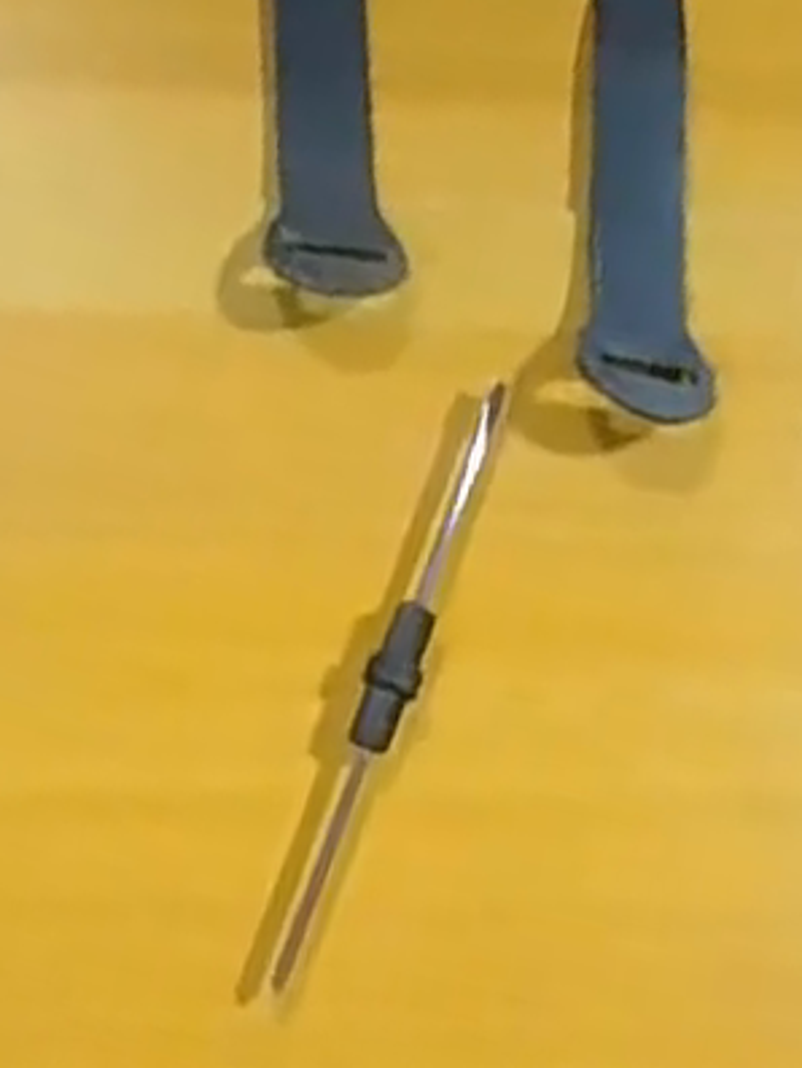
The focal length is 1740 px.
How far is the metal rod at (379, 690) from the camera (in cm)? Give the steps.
Endpoints: (488, 390), (289, 984)
True size ≈ 11.2 cm
Size in the image = √((488 − 289)² + (984 − 390)²) = 626 px
Distance = focal length × true size / size in the image = 1740 × 11.2 / 626 = 31.1 cm
